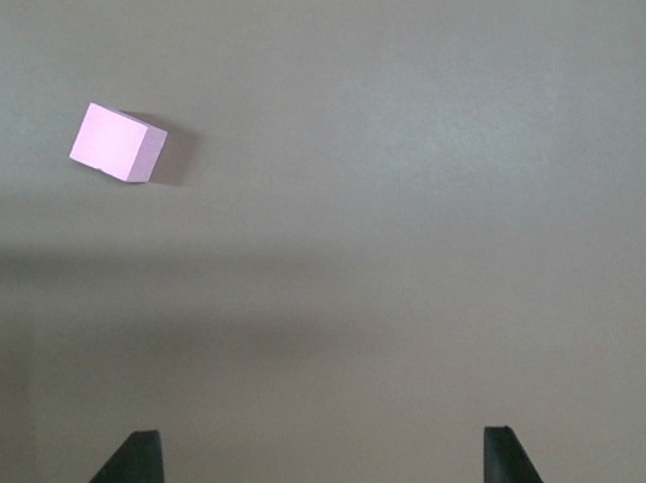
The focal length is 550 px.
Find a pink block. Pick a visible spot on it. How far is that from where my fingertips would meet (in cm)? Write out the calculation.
Where the fingertips would meet: at (325, 435), depth ≈ 16.4 cm
Pink block: at (120, 146), depth ≈ 53.9 cm
Forward = object depth - fingertip depth = 53.9 - 16.4 = 37.5 cm
Right of the fingertips ≈ -22.7 cm
Down from the fingertips ≈ -14.9 cm
Straight-line distance = √(forward² + right² + down²) = √(37.5² + (-22.7)² + (-14.9)²) = 46.3 cm
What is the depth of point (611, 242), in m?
0.61
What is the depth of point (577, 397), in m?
0.63
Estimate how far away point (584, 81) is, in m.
0.59
